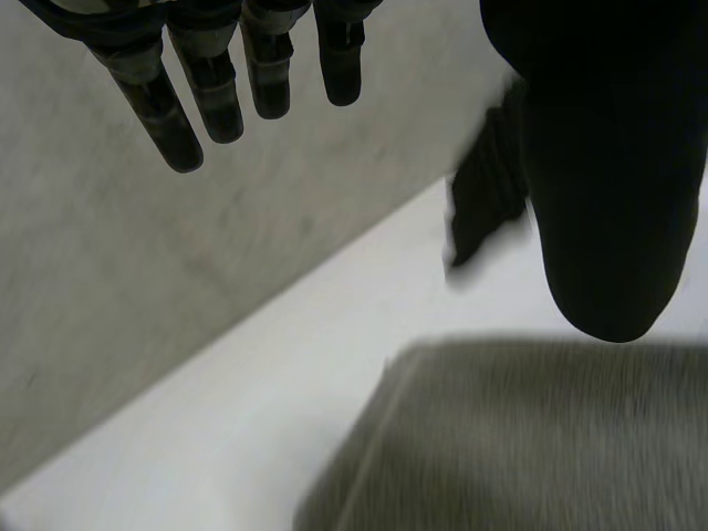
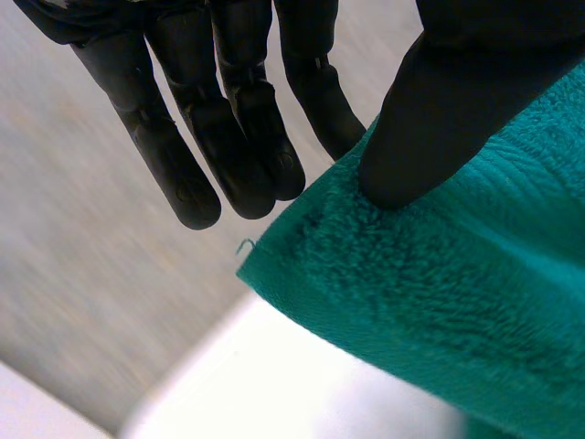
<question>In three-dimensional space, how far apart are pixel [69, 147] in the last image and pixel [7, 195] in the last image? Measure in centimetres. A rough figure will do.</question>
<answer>About 11 cm</answer>
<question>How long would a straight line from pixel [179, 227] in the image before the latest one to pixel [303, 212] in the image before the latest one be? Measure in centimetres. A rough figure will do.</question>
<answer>About 20 cm</answer>
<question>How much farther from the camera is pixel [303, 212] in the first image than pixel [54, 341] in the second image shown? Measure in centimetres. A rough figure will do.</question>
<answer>18 cm</answer>
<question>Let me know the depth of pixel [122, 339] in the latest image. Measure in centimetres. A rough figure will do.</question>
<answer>About 57 cm</answer>
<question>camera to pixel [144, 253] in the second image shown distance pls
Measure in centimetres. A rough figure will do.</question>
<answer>About 57 cm</answer>
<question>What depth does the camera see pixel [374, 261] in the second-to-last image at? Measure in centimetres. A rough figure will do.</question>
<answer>About 63 cm</answer>
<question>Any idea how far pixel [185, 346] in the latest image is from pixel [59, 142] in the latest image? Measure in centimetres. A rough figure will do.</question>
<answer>About 37 cm</answer>
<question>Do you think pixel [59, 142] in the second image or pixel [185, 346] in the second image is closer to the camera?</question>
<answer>Pixel [59, 142] in the second image</answer>
